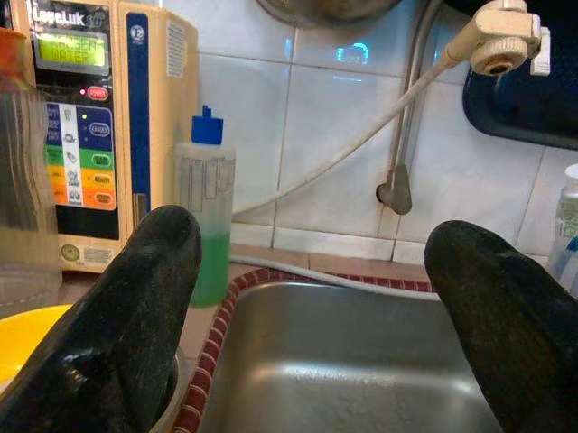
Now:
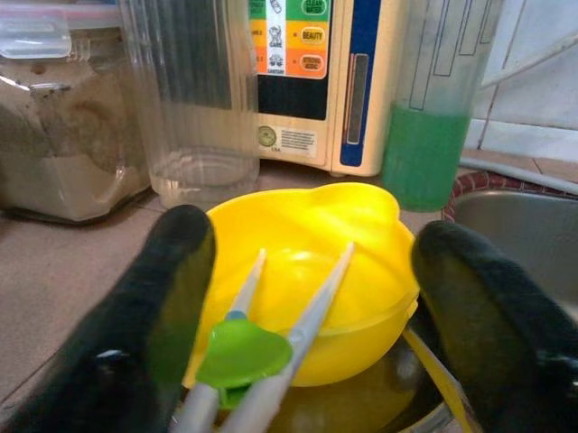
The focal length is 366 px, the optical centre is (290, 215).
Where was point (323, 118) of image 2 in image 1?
[117, 239]
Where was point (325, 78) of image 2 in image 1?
[115, 210]
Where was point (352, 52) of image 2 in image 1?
[134, 192]
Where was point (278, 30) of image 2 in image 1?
[75, 174]
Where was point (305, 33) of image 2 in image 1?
[97, 178]
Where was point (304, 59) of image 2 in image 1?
[97, 196]
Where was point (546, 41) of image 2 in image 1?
[301, 174]
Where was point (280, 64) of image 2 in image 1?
[78, 198]
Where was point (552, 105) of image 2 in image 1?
[313, 216]
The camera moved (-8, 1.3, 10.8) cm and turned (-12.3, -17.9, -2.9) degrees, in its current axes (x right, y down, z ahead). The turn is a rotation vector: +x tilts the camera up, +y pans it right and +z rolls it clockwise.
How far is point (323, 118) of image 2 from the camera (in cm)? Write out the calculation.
Same point in image 1: (117, 239)
Lens distortion: small
With the camera's turn undone = (117, 239) rotated by (12.3, 17.9, 2.9) degrees = (243, 155)
Shift in x = 243 − 323 = -80 px
Pixels from centre = 243 − 290 = -47 px
Depth = (focal length × move right − pixels from centre × move ahead) / shift = (366 × (-8) − (-47) × 10.8) / (-80) = (-2928 − (-507.6)) / (-80) = -2420.4 / (-80) = 30.3 cm
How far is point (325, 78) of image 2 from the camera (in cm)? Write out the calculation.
Same point in image 1: (115, 210)
Lens distortion: small
With the camera's turn undone = (115, 210) rotated by (12.3, 17.9, 2.9) degrees = (241, 128)
Shift in x = 241 − 325 = -84 px
Pixels from centre = 241 − 290 = -49 px
Depth = (focal length × move right − pixels from centre × move ahead) / shift = (366 × (-8) − (-49) × 10.8) / (-84) = (-2928 − (-529.2)) / (-84) = -2398.8 / (-84) = 28.6 cm
